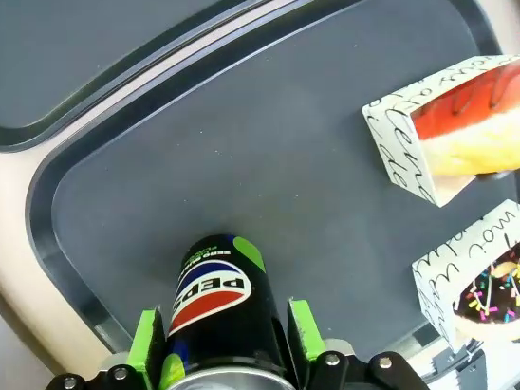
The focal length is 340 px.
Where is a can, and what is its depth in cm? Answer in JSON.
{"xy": [228, 382], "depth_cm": 9.9}
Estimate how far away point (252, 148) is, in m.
0.19
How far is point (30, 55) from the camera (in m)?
0.16
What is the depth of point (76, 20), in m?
0.16
